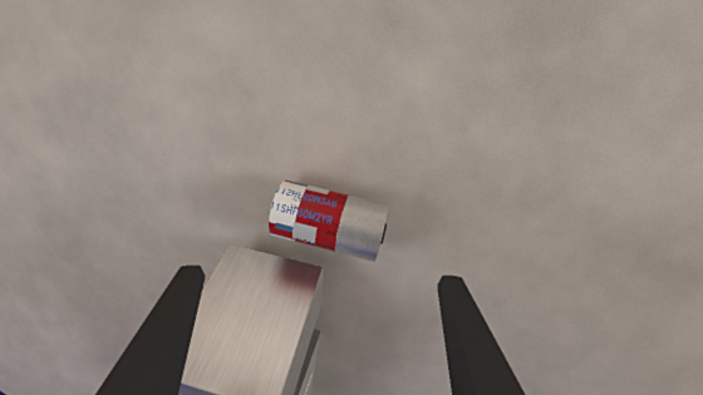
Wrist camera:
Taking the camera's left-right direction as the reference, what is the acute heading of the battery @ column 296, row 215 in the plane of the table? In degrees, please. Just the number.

10

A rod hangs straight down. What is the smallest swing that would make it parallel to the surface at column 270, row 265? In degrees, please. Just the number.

23

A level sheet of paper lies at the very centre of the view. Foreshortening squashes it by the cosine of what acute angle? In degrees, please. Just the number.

24

